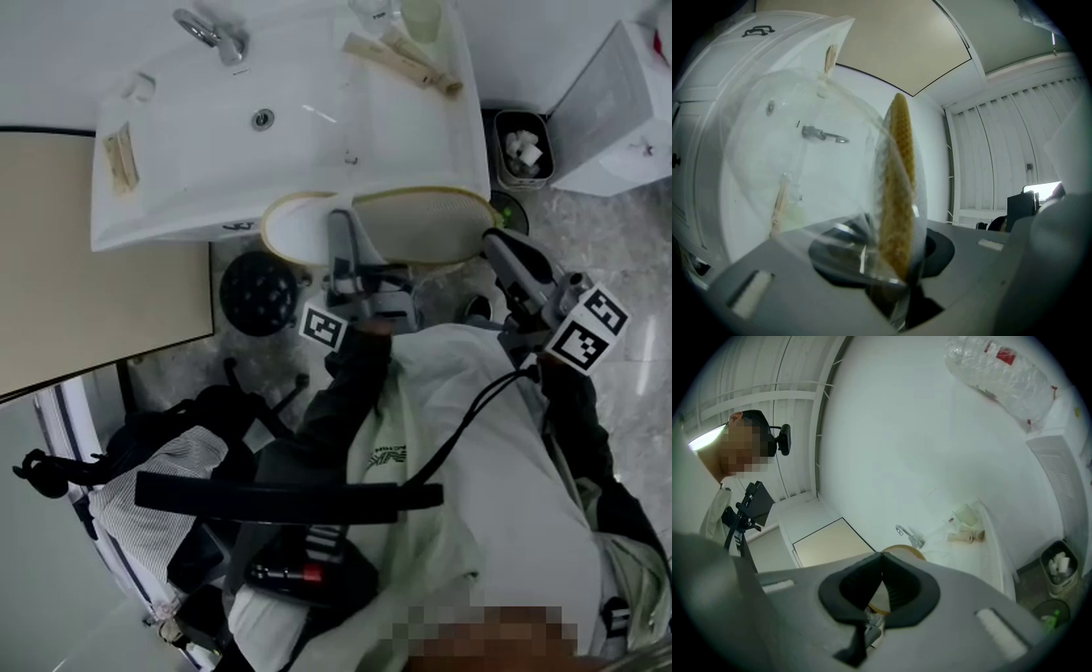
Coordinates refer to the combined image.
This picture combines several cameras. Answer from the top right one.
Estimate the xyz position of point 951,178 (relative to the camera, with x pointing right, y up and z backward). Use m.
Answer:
(1.174, -0.196, -1.438)

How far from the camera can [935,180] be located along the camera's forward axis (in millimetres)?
1175

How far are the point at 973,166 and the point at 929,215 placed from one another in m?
1.058

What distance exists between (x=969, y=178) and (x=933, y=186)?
2.412 feet

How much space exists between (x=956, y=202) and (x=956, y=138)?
107.4 cm

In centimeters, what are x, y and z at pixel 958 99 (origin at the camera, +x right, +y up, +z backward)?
(141.4, 124.3, -132.6)

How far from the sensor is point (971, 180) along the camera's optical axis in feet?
3.973

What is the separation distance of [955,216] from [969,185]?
528 mm

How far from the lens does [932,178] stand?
113.2 centimetres

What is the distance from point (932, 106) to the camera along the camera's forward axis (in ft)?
4.818

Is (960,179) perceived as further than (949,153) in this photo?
No

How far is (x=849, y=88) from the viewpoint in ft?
2.183

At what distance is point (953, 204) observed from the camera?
1.324 metres

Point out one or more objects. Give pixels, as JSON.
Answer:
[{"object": "tap", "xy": [823, 134]}, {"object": "clear plastic bag", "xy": [802, 183]}, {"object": "slipper", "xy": [897, 210]}]

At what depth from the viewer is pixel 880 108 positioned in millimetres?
814

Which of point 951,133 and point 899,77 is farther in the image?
point 951,133

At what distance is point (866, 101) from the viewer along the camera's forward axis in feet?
2.312
